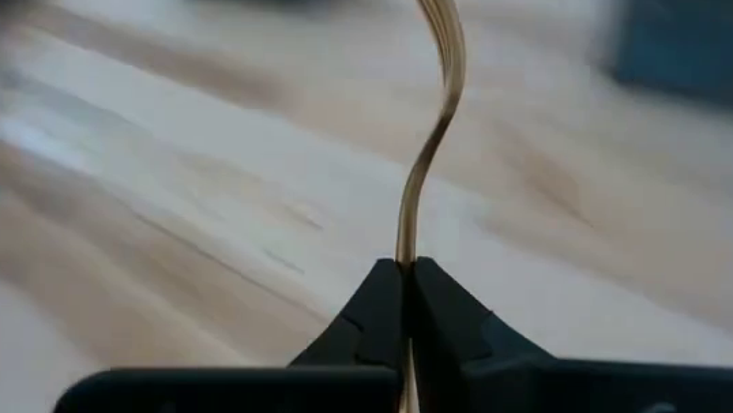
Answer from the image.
- Does the spot at pixel (15, 131) appear deeper in the image than the spot at pixel (94, 353)?
- Yes.
- What's the camera's distance to the spot at pixel (256, 153)?
- The depth is 27.8 cm.
- Along the optical axis, what's the offset from the spot at pixel (552, 128) to the spot at pixel (70, 128)?
- It's 7.6 cm farther away.
